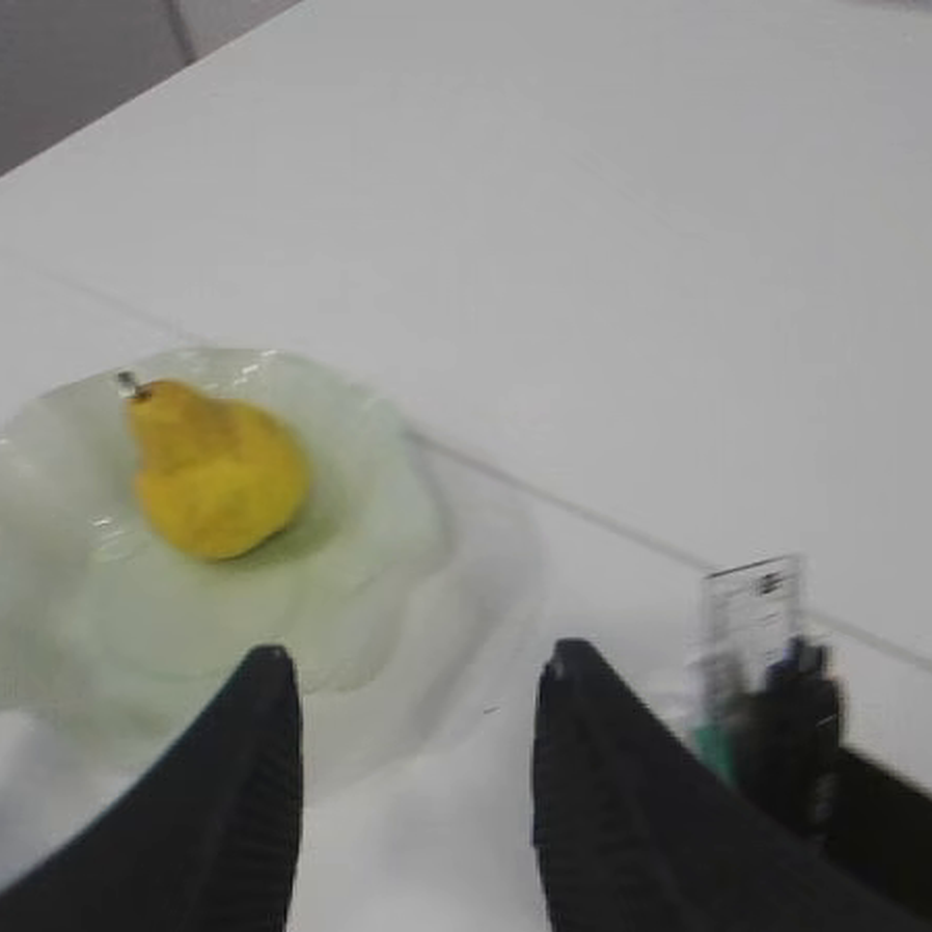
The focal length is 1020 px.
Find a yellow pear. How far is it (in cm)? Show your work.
Location: (212, 472)
Opposite edges: (135, 473), (303, 447)
Apparent size = sqrt((303 - 135)^2 + (473 - 447)^2) = 170 px
Actual size: about 7.2 cm
Depth = focal length * actual size / apparent size = 1020 * 7.2 / 170 = 43.2 cm
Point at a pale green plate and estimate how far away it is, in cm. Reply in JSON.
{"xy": [25, 623], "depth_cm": 43.8}
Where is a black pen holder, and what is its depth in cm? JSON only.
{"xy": [883, 839], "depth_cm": 23.7}
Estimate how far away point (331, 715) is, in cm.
39.8
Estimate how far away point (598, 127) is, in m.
0.699
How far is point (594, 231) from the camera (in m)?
0.611
